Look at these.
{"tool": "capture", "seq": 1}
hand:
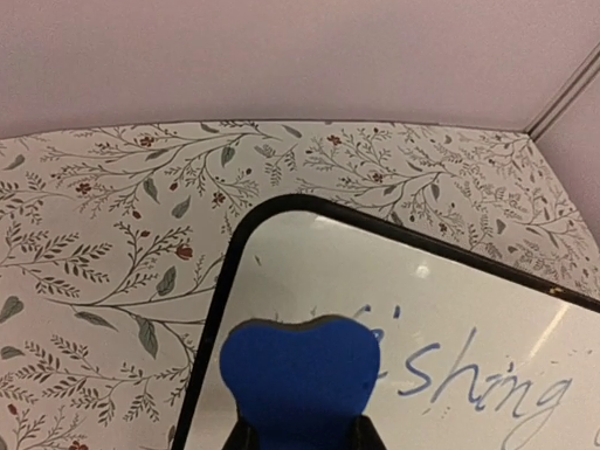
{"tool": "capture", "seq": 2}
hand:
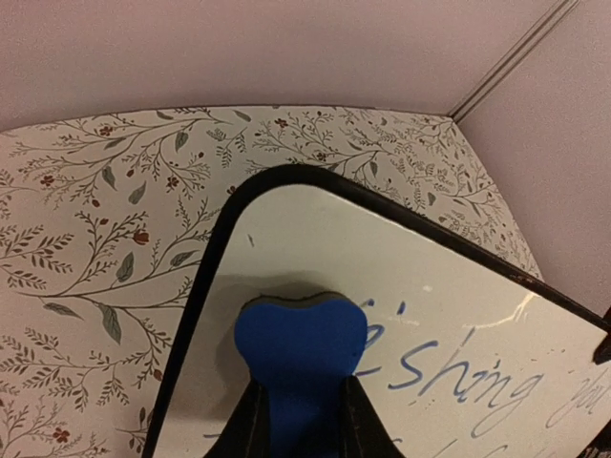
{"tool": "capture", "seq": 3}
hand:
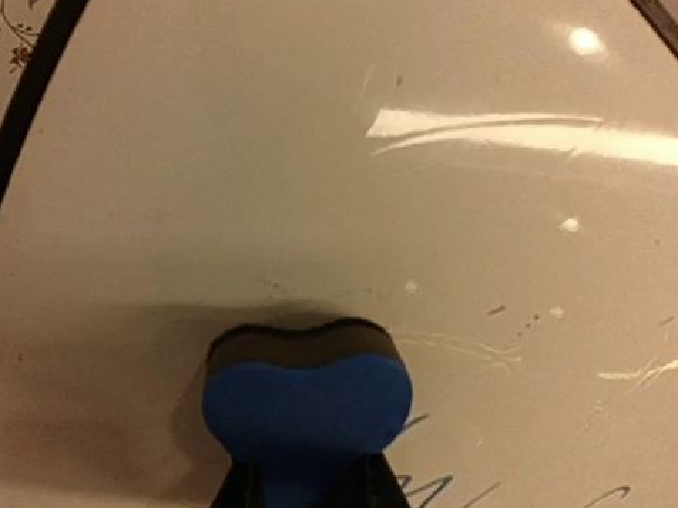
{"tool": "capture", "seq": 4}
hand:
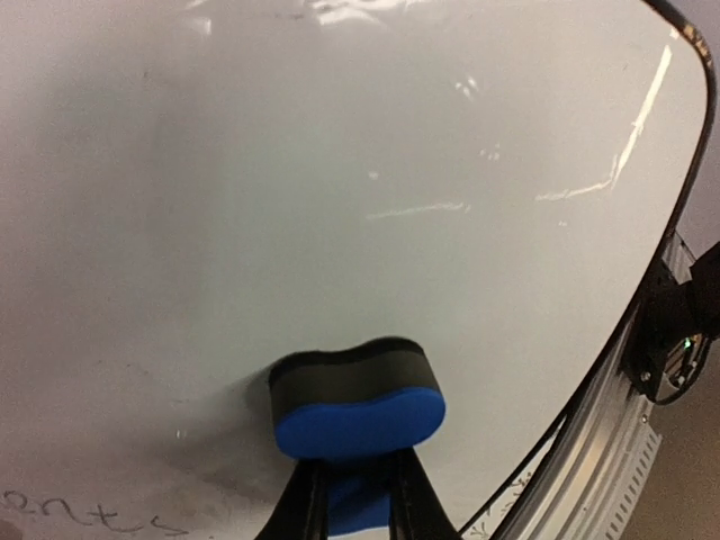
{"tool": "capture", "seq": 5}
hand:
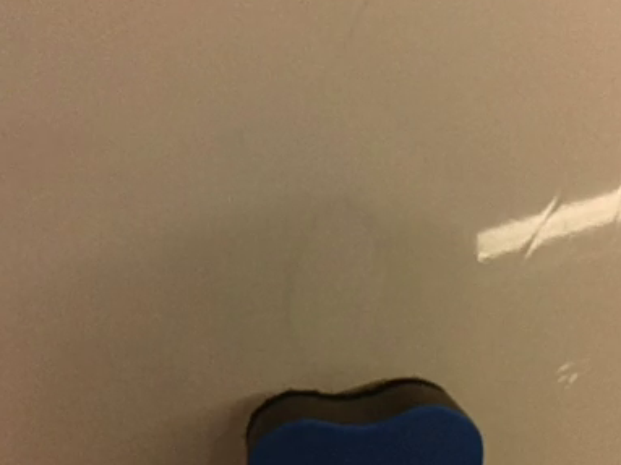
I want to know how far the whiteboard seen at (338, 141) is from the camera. 3.9 inches
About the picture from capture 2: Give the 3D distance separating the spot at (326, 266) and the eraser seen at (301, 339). 0.9 inches
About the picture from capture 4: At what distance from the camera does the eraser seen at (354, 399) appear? 2.9 inches
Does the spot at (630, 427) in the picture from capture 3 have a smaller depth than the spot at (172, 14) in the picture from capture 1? yep
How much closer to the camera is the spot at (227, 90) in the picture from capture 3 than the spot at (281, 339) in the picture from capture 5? 0.9 inches
